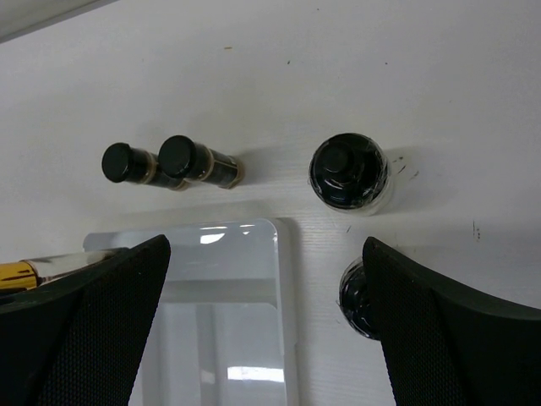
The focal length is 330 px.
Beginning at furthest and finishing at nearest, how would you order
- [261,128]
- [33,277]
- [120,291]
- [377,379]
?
[261,128]
[377,379]
[33,277]
[120,291]

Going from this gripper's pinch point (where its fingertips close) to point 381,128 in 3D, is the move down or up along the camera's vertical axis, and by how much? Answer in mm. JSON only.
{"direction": "up", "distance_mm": 94}

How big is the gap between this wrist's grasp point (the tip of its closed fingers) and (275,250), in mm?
200

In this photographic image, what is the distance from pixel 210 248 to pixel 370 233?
7.44 inches

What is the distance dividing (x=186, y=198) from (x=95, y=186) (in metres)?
0.159

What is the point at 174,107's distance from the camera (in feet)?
1.437

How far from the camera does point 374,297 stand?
129 mm

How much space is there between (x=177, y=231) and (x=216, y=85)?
0.191 m

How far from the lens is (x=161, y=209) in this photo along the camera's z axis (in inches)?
17.09

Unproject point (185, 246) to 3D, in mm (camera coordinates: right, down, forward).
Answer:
(-116, 57, 414)

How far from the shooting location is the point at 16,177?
54.0cm

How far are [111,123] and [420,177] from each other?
41.9 centimetres

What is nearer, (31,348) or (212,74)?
(31,348)

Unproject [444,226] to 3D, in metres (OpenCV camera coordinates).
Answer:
(0.159, 0.025, 0.316)

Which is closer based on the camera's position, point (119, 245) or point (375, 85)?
point (375, 85)

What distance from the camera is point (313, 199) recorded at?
0.364 metres

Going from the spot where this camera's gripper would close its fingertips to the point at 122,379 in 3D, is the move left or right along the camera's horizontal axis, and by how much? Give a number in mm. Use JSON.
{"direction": "left", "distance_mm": 44}

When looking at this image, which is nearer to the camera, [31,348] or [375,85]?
[31,348]

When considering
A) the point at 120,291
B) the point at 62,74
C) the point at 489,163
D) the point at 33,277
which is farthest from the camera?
the point at 62,74

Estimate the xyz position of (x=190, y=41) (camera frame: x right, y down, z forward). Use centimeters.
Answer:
(-11.6, -21.1, 43.7)

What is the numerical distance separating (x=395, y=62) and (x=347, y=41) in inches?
2.31

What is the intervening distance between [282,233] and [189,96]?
0.719 ft

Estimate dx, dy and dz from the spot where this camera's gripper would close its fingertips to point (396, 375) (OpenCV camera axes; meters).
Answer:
(0.044, 0.037, -0.043)

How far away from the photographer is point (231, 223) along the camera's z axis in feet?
1.293

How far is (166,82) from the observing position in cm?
44.6

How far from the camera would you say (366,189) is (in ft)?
0.771

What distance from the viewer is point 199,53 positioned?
16.96 inches
